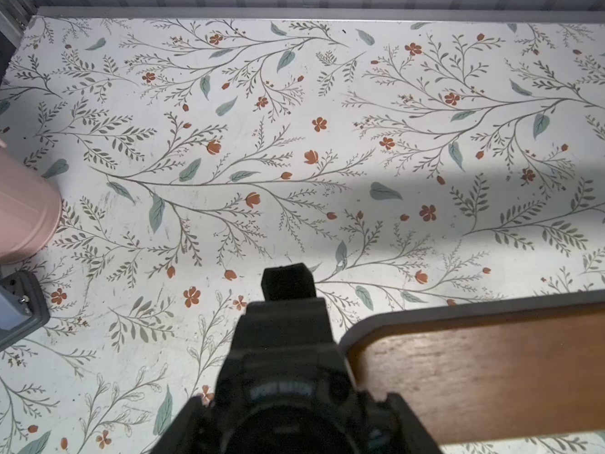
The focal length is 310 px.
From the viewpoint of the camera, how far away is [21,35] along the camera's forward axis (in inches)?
16.14

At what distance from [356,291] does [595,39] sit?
0.388 metres

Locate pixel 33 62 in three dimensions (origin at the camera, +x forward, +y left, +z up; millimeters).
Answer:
(369, 336, 191)

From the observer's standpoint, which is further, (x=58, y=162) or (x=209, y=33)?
(x=209, y=33)

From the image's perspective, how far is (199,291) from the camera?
0.273m

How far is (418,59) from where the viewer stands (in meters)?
0.363

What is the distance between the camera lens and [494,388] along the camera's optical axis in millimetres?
111

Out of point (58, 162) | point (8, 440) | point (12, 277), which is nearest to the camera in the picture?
point (8, 440)

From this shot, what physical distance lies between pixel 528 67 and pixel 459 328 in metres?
0.370

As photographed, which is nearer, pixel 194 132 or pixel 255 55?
pixel 194 132

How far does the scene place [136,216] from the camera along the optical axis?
0.299 meters

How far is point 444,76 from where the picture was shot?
1.163ft

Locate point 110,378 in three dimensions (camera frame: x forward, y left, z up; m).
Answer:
(0.249, 0.165, -0.121)

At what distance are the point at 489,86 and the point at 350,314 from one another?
280mm

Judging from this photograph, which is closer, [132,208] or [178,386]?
[178,386]

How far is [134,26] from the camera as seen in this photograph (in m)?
0.387

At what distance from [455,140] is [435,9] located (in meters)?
0.201

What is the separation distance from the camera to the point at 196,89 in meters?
0.352

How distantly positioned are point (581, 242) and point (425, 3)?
320mm

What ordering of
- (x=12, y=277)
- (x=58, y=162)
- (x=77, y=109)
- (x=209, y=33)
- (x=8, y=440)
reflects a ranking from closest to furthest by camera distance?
1. (x=8, y=440)
2. (x=12, y=277)
3. (x=58, y=162)
4. (x=77, y=109)
5. (x=209, y=33)

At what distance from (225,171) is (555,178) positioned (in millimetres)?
323

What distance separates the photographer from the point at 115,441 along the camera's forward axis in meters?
0.233

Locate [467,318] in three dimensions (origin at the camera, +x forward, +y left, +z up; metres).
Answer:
(0.115, -0.060, -0.032)
